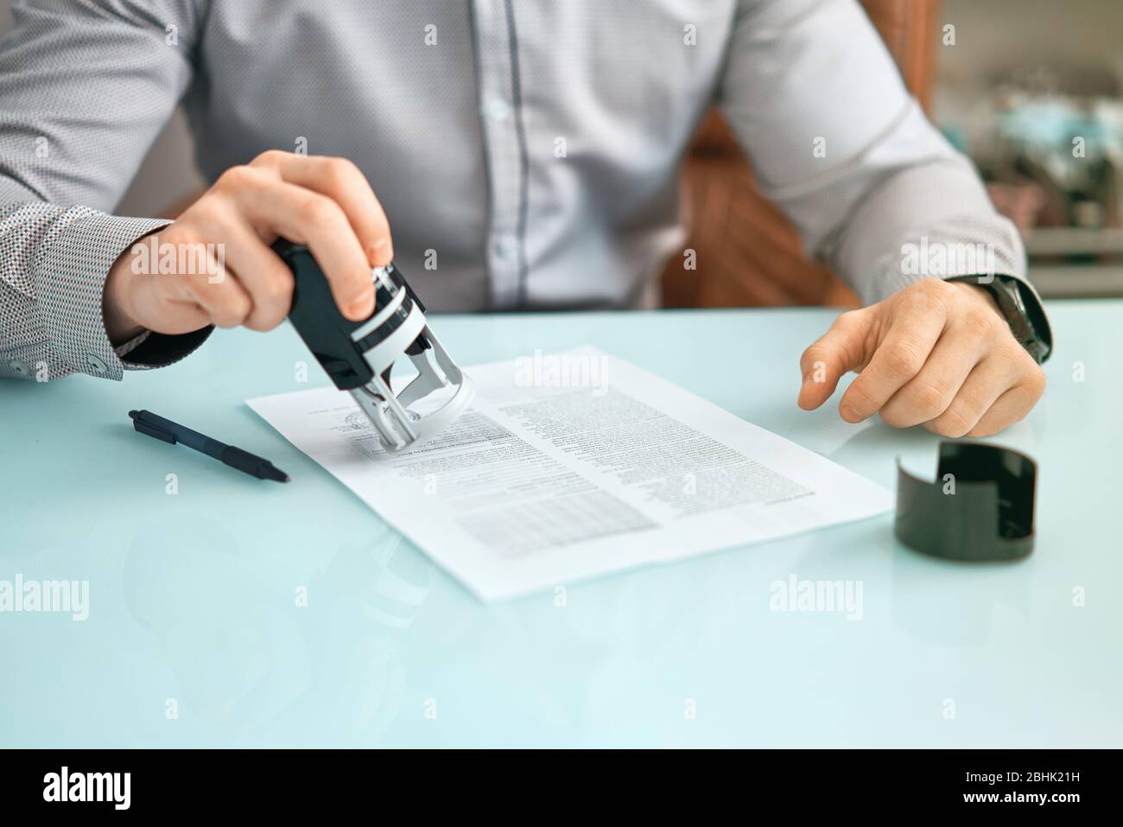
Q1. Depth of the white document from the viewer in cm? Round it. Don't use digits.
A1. Eighty-four centimetres.

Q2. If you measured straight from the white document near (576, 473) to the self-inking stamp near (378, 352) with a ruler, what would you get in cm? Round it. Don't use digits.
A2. Twelve centimetres.

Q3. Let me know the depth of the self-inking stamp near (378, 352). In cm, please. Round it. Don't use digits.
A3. Eighty-two centimetres.

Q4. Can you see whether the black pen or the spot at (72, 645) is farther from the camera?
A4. The black pen.

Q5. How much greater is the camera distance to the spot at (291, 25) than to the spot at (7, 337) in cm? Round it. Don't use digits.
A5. Twenty-three centimetres.

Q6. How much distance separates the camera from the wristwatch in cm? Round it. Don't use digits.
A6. Ninety-eight centimetres.

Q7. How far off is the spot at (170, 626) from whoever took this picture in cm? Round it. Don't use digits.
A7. Seventy-three centimetres.

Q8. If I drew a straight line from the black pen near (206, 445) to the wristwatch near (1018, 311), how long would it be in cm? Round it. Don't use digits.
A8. Forty-eight centimetres.

